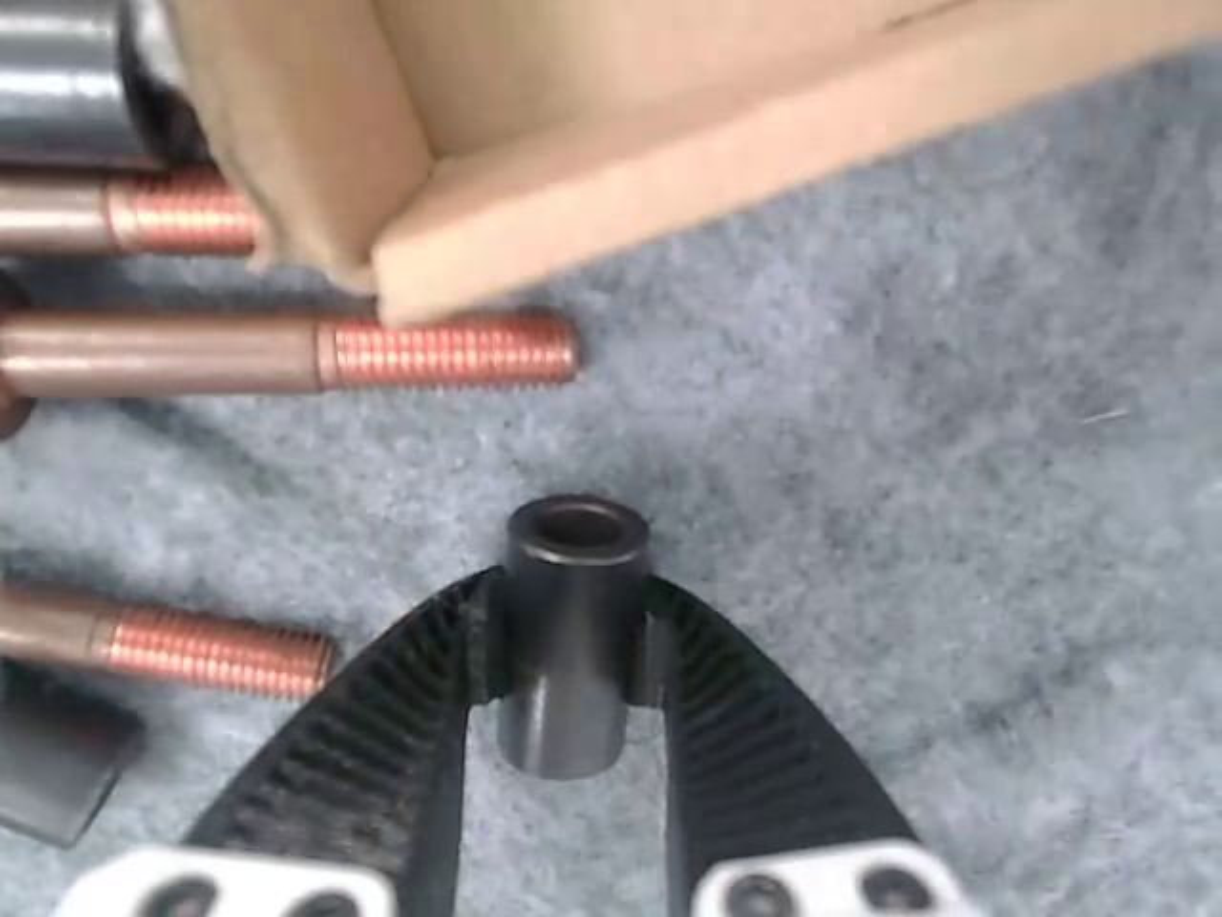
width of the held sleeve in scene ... 0.8 inches
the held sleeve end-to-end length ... 1.5 inches
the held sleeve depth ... 4.3 inches
